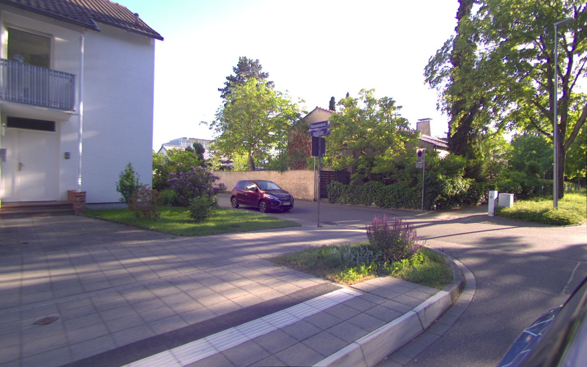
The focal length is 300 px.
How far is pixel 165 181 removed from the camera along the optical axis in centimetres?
1365

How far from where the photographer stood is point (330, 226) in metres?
9.81

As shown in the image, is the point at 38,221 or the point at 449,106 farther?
the point at 449,106

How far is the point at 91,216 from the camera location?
8.74 metres

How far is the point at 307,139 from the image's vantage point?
26.9 metres

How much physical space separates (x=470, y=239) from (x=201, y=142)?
33.2 metres

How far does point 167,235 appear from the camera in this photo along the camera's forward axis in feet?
23.9

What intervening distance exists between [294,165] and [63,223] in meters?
16.7

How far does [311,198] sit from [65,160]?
14525 millimetres

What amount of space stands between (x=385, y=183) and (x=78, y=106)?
1628 cm

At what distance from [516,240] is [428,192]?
7.24 metres

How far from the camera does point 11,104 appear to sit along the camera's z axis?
8.07m

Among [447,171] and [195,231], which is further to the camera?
[447,171]

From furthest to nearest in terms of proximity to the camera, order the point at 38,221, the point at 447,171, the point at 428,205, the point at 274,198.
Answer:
the point at 447,171 > the point at 428,205 > the point at 274,198 > the point at 38,221

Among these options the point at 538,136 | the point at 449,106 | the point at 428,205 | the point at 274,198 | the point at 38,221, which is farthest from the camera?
the point at 538,136

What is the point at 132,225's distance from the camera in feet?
26.1

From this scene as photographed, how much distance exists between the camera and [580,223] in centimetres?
1183

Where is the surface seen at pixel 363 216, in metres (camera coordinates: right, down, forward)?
(3.20, 1.53, 13.14)

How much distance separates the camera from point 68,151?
9860 mm

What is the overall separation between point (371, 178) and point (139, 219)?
1500 cm

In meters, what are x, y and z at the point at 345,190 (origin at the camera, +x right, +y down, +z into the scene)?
(3.50, 0.60, 19.02)

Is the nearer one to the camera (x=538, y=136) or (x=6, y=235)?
(x=6, y=235)

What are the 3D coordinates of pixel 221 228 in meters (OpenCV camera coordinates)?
(-1.79, 1.22, 7.99)
